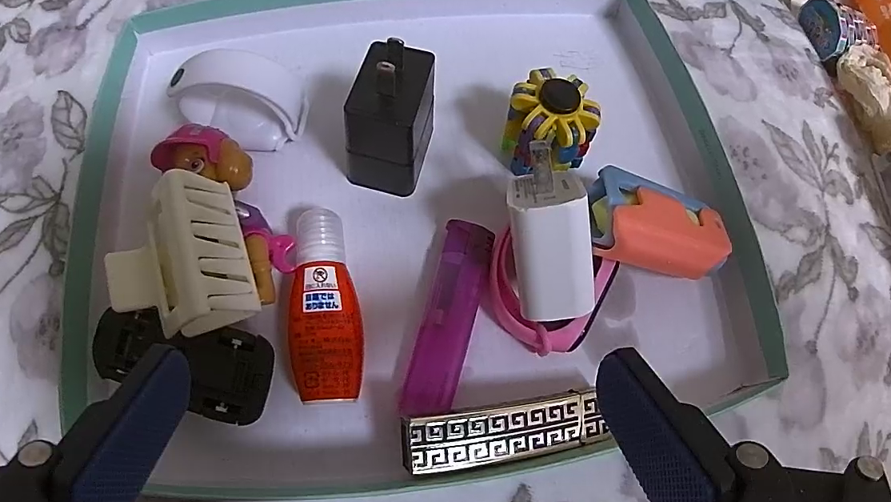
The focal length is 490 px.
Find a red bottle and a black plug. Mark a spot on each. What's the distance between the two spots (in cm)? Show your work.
Red bottle: at (323, 320), depth ~ 17.3 cm
Black plug: at (387, 120), depth ~ 17.4 cm
Gap across the image ~ 7.5 cm
Depth gap = 17.4 - 17.3 = 0.1 cm
Straight-line distance = sqrt(gap across the image**2 + depth gap**2) = sqrt(7.5**2 + 0.1**2) = 7.5 cm
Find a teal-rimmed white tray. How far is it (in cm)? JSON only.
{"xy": [743, 217], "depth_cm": 18.2}
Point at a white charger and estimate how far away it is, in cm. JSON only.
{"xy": [548, 245], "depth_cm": 15.2}
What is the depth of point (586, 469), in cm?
16.6
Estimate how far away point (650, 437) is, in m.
0.076
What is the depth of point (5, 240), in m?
0.210
